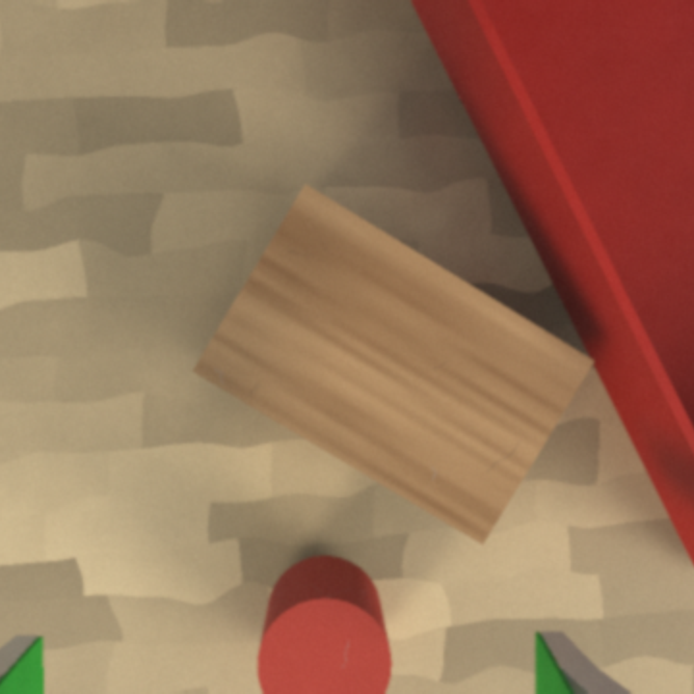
**Question:** In its own camera frame, must the tool tip rise or drop to point straight at the block?
**Answer:** Up

**Question:** Is pixel (446, 506) less than 1 inch away from the gripper tips or not? Return a boolean.
**Answer:** False

**Question:** You're trying to reach the block. Move left or right?
**Answer:** Right

**Question:** Describe the move, relative to the hand, that would put the fingertips at pixel (392, 286). Spell it out.
**Answer:** Right by one inch, up by three inches and forward by one inch

